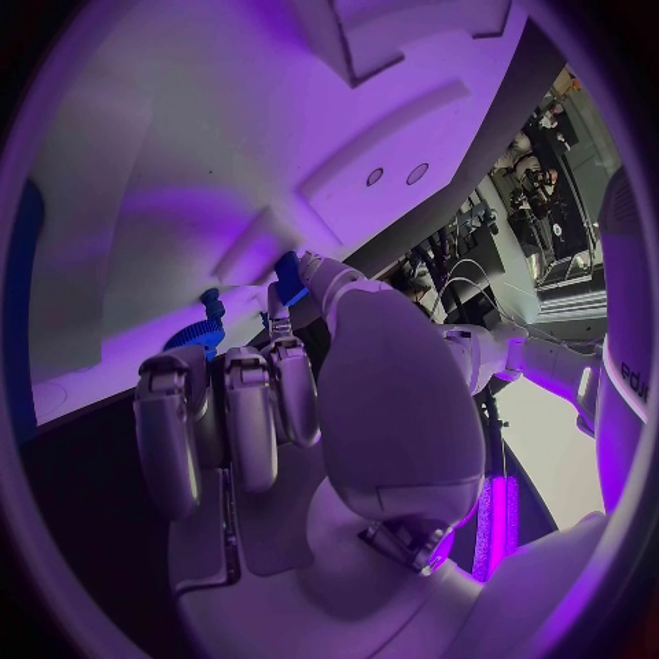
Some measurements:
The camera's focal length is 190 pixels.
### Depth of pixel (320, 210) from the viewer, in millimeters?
102 millimeters

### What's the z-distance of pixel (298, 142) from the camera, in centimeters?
6.0 centimeters

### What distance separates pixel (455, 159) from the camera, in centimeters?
11.9 centimeters

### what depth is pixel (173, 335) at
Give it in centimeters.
12.7 centimeters

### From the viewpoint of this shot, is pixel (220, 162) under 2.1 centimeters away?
Nope

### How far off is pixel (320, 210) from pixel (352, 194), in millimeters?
23 millimeters

